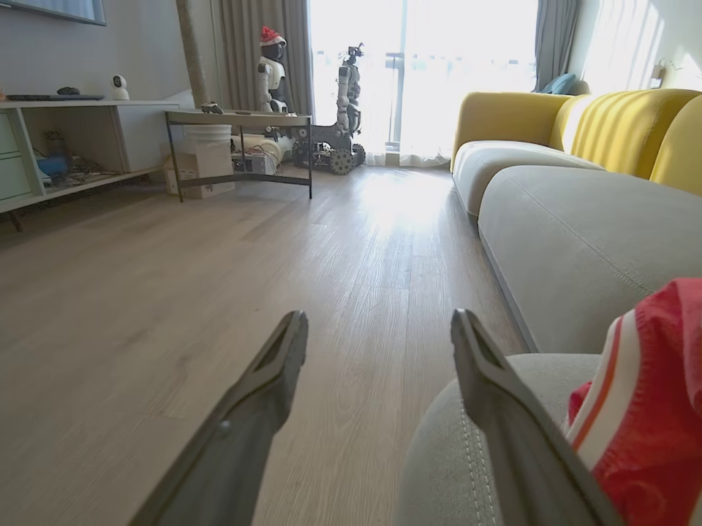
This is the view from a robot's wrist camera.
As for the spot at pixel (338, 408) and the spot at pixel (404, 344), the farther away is the spot at pixel (404, 344).
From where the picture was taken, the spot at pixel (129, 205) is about 2.083 meters away.
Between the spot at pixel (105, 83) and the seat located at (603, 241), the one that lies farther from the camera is the spot at pixel (105, 83).
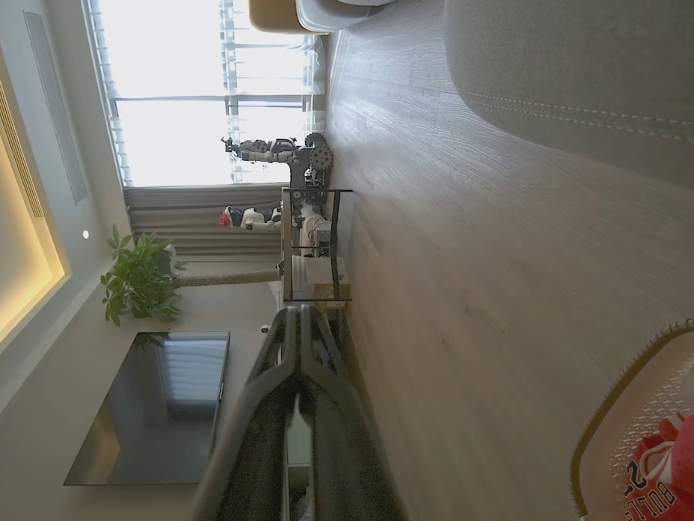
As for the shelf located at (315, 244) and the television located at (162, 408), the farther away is the shelf.
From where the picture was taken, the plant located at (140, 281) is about 3.591 meters away.
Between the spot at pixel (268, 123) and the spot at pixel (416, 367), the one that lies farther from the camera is the spot at pixel (268, 123).
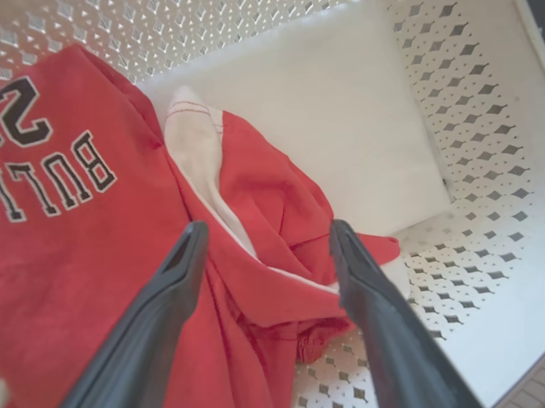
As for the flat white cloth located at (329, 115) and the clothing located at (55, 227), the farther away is the flat white cloth.
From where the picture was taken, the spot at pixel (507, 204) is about 0.187 meters away.
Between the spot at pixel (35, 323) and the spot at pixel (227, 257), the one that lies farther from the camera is the spot at pixel (227, 257).
